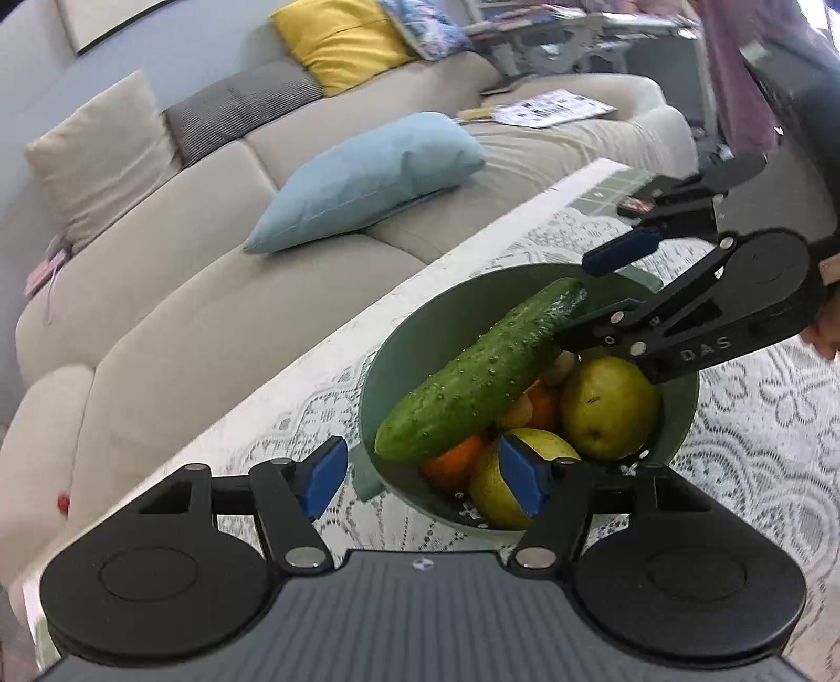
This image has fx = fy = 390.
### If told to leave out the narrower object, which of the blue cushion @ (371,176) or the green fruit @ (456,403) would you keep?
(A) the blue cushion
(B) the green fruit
A

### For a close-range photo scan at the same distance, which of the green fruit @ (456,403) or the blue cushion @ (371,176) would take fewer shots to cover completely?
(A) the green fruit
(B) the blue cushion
A

